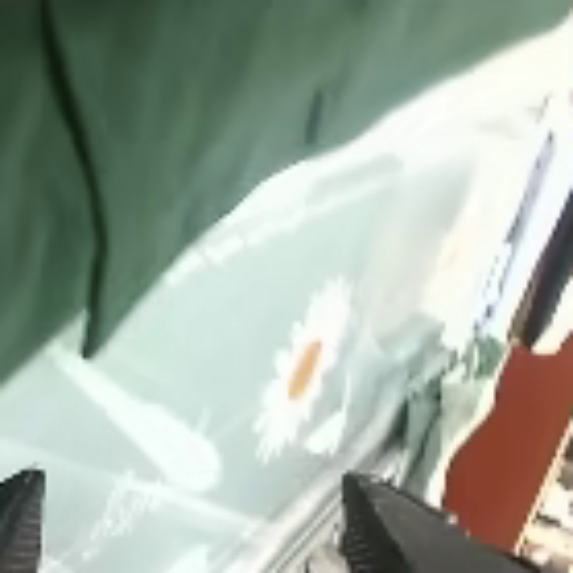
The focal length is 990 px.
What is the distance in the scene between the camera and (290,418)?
0.592 metres

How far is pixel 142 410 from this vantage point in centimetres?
39.6

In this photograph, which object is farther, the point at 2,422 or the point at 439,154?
the point at 439,154

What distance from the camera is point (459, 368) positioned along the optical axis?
0.985 m

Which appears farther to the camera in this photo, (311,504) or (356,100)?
(311,504)

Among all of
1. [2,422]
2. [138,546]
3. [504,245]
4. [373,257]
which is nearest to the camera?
[2,422]

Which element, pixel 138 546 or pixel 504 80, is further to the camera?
pixel 504 80

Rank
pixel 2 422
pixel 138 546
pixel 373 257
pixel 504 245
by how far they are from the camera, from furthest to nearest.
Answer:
1. pixel 504 245
2. pixel 373 257
3. pixel 138 546
4. pixel 2 422

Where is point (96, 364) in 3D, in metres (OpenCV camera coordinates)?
(-0.067, 0.028, 0.347)

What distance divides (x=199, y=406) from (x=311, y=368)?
0.485 feet

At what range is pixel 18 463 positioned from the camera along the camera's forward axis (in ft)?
1.060

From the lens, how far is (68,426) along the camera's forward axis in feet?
1.131

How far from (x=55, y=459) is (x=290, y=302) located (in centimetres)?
19.3

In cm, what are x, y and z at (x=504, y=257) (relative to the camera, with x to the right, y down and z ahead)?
(22.9, -3.0, 107.0)

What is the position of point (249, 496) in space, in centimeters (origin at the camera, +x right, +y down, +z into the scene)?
(-2.2, 12.4, 57.6)

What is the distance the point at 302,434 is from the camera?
63.3 centimetres

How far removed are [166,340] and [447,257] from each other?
0.455 meters

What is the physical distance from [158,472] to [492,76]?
0.408 m

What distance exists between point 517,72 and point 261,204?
41.2cm

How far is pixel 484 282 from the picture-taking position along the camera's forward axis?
1.008 meters

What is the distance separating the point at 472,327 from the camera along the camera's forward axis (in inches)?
41.49

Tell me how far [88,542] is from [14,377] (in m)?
0.122

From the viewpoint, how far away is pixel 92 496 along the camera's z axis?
1.260 ft
